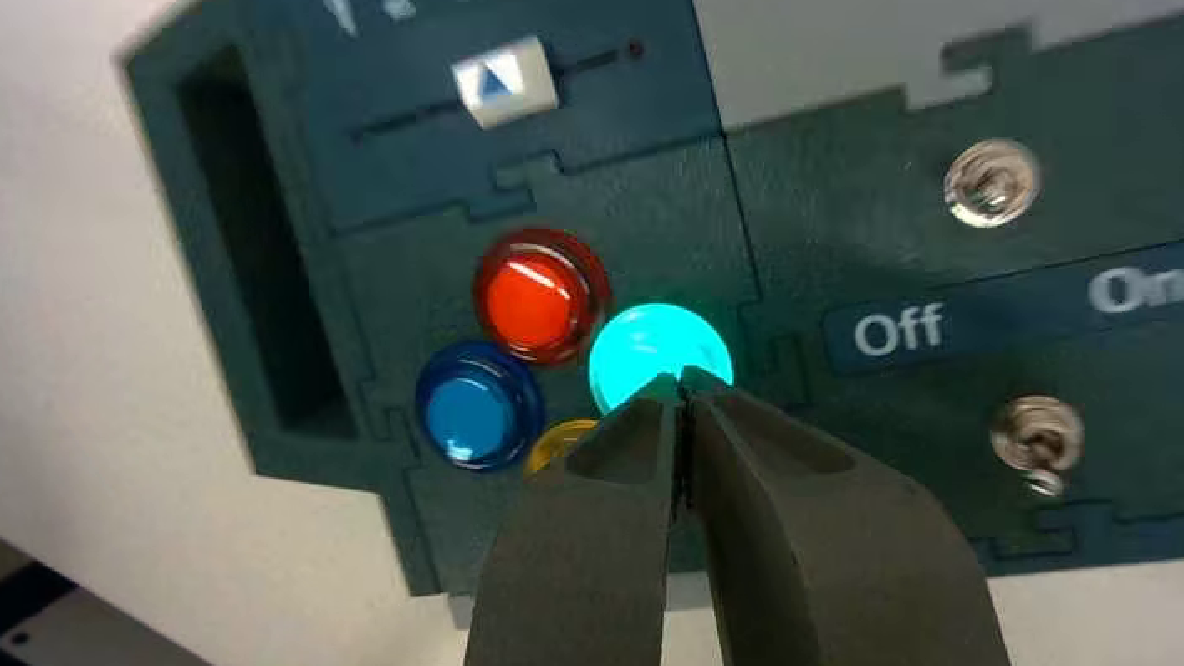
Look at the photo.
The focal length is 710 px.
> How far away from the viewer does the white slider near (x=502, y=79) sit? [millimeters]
145 mm
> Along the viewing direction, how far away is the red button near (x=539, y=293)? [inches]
6.2 in
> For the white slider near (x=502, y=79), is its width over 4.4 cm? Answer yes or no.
no
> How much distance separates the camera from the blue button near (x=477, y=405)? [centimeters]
16.6 cm
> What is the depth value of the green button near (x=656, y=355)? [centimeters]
15.6 cm
